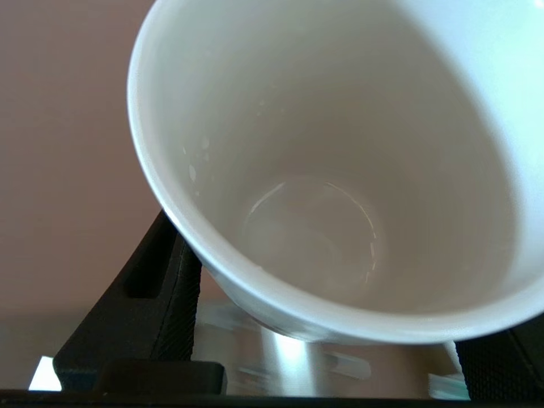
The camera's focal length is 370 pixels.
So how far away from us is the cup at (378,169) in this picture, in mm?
131
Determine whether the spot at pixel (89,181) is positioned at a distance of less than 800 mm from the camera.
yes
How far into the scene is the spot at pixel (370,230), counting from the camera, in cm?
14.6
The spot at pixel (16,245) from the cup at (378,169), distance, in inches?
15.2
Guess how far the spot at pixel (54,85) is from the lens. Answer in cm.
28.9
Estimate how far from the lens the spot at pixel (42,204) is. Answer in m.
0.353
